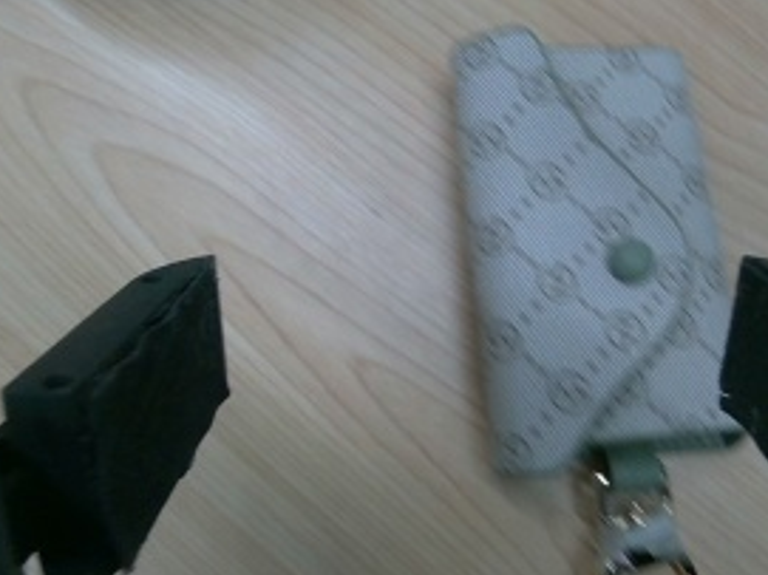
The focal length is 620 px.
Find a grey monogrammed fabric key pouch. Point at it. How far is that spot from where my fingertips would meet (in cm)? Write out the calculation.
Where the fingertips would meet: at (469, 293), depth ≈ 11.2 cm
Grey monogrammed fabric key pouch: at (605, 304), depth ≈ 13.5 cm
Forward = object depth - fingertip depth = 13.5 - 11.2 = 2.3 cm
Right of the fingertips ≈ 3.2 cm
Down from the fingertips ≈ 0.4 cm
Total distance = sqrt(forward^2 + right^2 + down^2) = sqrt(2.3^2 + 3.2^2 + 0.4^2) = 4.0 cm
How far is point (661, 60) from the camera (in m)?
0.161
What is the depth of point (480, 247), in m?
0.143
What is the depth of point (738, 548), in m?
0.148
